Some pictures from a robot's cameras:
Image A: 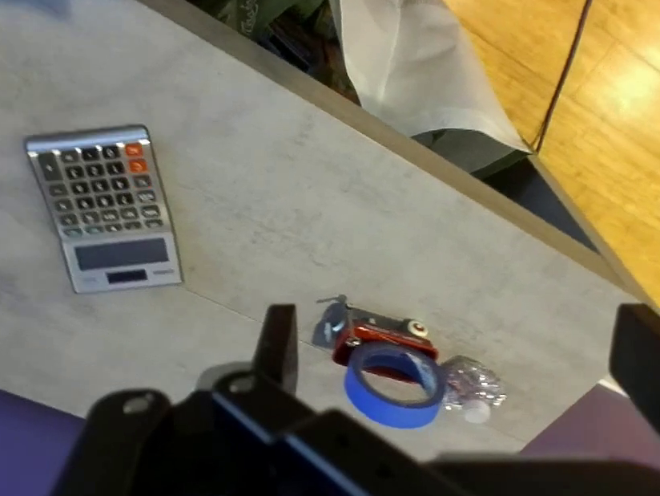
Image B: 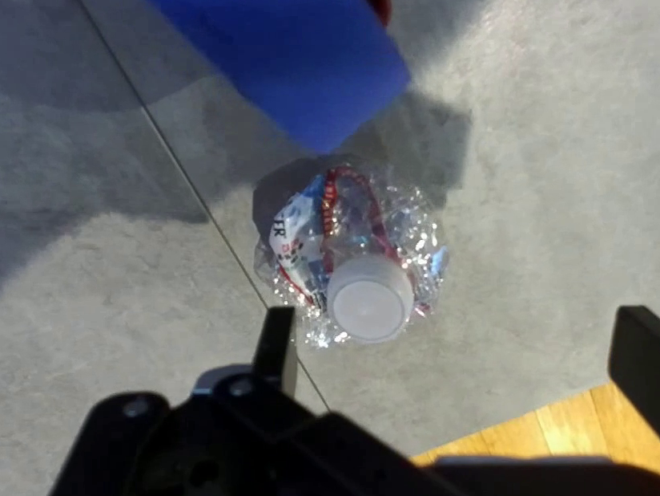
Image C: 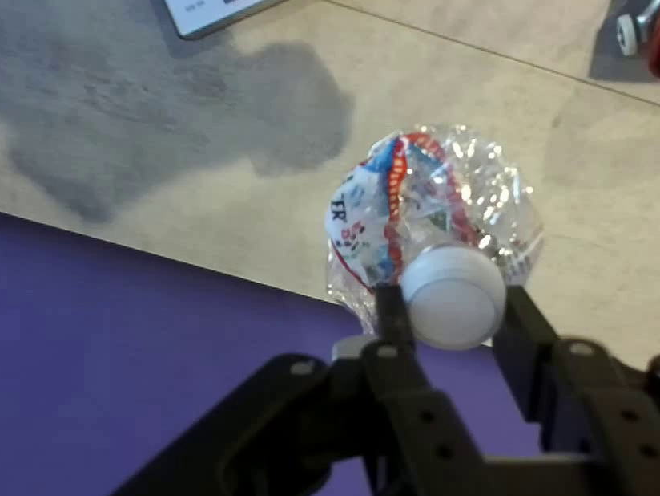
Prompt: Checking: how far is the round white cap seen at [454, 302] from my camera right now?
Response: 158 millimeters

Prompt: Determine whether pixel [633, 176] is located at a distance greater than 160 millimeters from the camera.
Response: Yes

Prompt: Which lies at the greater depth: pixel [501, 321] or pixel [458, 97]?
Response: Pixel [458, 97]

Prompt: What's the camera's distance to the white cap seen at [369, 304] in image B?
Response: 190 millimeters

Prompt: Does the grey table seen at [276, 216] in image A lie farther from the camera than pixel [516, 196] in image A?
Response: No

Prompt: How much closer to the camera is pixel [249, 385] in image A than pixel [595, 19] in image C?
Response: 208 millimeters

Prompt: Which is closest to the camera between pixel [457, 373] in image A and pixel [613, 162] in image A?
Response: Pixel [457, 373] in image A

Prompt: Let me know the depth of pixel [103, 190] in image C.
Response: 452 millimeters

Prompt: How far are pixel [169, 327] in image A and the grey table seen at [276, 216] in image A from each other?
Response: 174 millimeters

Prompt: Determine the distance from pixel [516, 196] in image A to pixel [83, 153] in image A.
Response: 620 millimeters

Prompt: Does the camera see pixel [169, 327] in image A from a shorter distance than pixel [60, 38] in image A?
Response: No

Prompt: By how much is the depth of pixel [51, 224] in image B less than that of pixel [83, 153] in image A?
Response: 269 millimeters

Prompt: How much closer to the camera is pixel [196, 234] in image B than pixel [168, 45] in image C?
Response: 141 millimeters

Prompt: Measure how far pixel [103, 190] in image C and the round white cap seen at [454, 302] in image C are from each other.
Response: 363 millimeters

